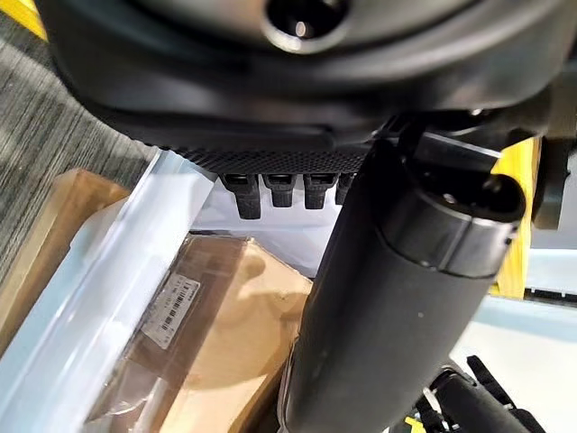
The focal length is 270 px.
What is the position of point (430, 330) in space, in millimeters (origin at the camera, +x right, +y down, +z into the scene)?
(24, 19, 50)

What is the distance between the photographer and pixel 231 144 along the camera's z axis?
58mm

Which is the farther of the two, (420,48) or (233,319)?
(233,319)

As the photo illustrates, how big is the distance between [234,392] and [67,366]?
152 millimetres

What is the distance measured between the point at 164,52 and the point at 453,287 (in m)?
0.058

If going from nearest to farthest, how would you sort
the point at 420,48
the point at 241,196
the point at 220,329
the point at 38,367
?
the point at 420,48
the point at 38,367
the point at 241,196
the point at 220,329

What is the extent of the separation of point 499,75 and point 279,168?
6.3 centimetres

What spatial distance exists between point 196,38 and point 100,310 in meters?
0.104

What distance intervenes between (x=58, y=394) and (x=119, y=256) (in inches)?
1.97

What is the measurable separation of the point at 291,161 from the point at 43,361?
112 millimetres

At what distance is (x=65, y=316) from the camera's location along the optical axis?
10.1 centimetres

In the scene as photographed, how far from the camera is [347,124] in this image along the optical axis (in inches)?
1.98

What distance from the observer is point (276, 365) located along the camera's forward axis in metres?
0.252

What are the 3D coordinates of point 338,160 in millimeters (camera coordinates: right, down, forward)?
(12, -21, 85)

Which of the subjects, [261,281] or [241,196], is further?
[261,281]

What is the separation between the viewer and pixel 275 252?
26.6 cm

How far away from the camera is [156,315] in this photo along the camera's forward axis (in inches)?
9.15

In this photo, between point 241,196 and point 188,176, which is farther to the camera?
point 241,196

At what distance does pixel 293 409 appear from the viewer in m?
0.070

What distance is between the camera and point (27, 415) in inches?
3.56

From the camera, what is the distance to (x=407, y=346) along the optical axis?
5.2 cm

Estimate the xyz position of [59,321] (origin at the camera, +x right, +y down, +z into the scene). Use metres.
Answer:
(-0.088, 0.035, 0.101)

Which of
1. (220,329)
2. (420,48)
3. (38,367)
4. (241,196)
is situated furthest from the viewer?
(220,329)
